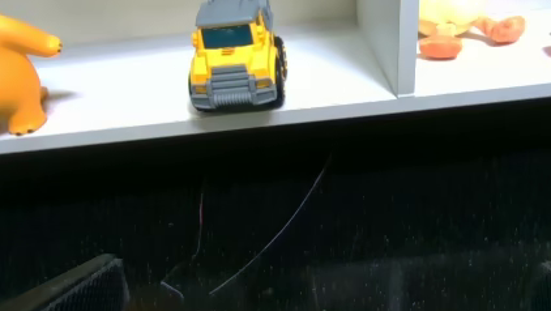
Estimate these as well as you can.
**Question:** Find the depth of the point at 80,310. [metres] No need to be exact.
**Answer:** I'd estimate 0.08 metres.

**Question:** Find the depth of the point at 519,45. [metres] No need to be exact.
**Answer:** I'd estimate 0.33 metres.

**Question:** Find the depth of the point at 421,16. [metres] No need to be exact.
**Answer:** I'd estimate 0.34 metres.

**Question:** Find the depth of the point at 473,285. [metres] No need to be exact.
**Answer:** I'd estimate 0.27 metres.

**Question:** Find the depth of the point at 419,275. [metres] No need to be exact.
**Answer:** I'd estimate 0.28 metres.

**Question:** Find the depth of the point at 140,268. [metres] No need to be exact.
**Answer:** I'd estimate 0.32 metres.

